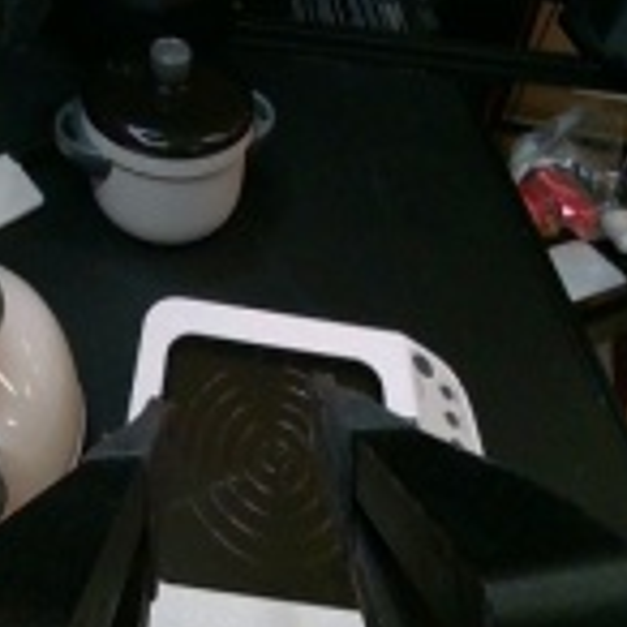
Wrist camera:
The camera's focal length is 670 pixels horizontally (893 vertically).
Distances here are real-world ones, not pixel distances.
Operator: Can you measure the spot at pixel column 294, row 384 to the spot at pixel column 225, row 238?
Robot: 143 mm.
Operator: Can you measure the spot at pixel column 534, row 122 to the spot at pixel column 298, row 302?
Robot: 480 mm.
Operator: Can you measure the spot at pixel column 229, row 560 to the spot at pixel column 15, row 444?
Robot: 102 mm.
Operator: Camera-wise, the spot at pixel column 294, row 384 or the spot at pixel column 298, row 302, which is closer?
Robot: The spot at pixel column 294, row 384.
Operator: In this image, is the spot at pixel column 15, row 444 over 100 mm away from the camera? Answer yes or no.
Robot: Yes.
Operator: Which one is closer to the lens, the spot at pixel column 229, row 560 or the spot at pixel column 6, row 57, in this image?
Robot: The spot at pixel column 229, row 560.
Operator: depth check: the spot at pixel column 225, row 238 vs the spot at pixel column 534, row 122, which is farther
Robot: The spot at pixel column 534, row 122.
